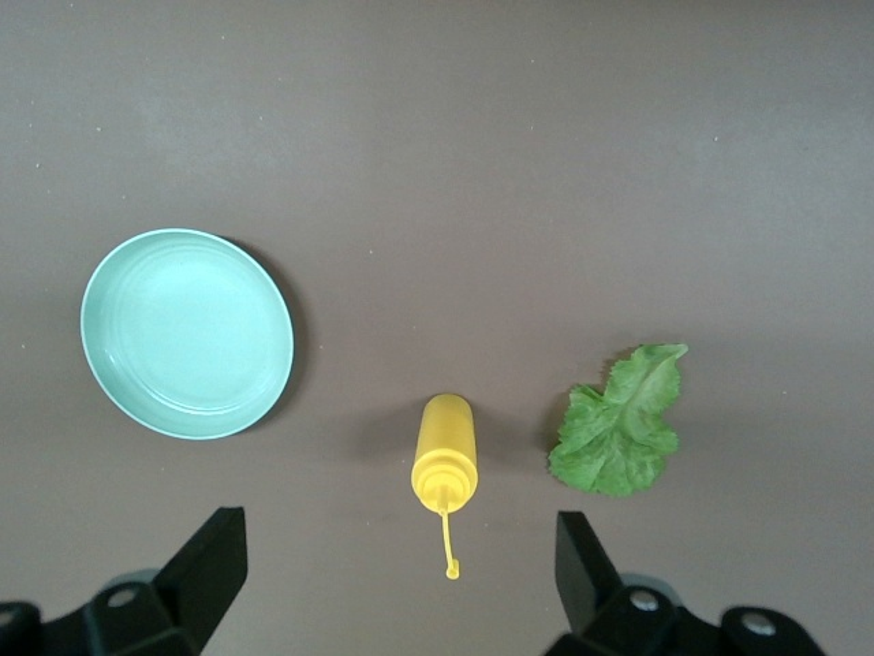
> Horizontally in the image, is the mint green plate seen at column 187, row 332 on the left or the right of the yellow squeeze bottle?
Left.
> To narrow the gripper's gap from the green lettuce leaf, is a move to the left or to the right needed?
Right.
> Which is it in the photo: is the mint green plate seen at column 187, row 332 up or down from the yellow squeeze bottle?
Up.
